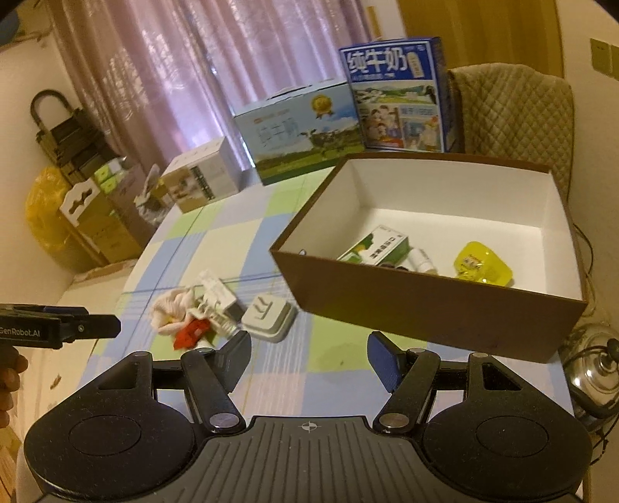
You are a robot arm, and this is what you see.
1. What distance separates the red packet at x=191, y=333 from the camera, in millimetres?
In this image, the depth of the red packet at x=191, y=333 is roughly 389 millimetres.
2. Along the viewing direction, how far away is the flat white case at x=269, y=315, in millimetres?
In this image, the depth of the flat white case at x=269, y=315 is roughly 386 millimetres.
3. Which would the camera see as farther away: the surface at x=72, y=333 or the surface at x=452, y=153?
Depth comparison of the surface at x=72, y=333 and the surface at x=452, y=153: the farther is the surface at x=452, y=153.
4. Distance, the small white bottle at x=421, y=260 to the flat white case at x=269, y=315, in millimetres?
Measured in 3D, the distance from the small white bottle at x=421, y=260 to the flat white case at x=269, y=315 is 219 millimetres.
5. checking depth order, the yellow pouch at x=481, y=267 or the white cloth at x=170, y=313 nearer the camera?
When the yellow pouch at x=481, y=267 and the white cloth at x=170, y=313 are compared by distance to the camera, the closer is the yellow pouch.
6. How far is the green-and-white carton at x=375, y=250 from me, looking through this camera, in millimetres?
In camera coordinates, the green-and-white carton at x=375, y=250 has a depth of 404 millimetres.
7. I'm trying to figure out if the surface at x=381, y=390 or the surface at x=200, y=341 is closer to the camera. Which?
Depth-wise, of the surface at x=381, y=390 and the surface at x=200, y=341, the nearer is the surface at x=381, y=390.
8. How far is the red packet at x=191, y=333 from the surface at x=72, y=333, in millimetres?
As the crow flies, the red packet at x=191, y=333 to the surface at x=72, y=333 is 246 millimetres.
